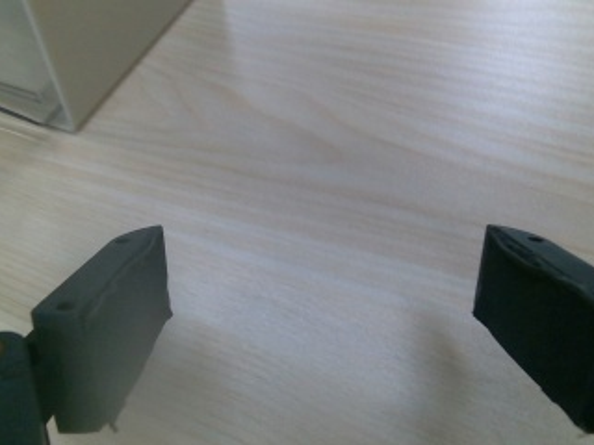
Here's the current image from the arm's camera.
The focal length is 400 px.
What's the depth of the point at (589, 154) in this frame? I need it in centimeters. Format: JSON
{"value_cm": 15.9}

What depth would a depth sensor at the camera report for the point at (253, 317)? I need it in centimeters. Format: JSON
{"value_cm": 12.5}

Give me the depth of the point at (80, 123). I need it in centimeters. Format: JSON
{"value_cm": 16.3}

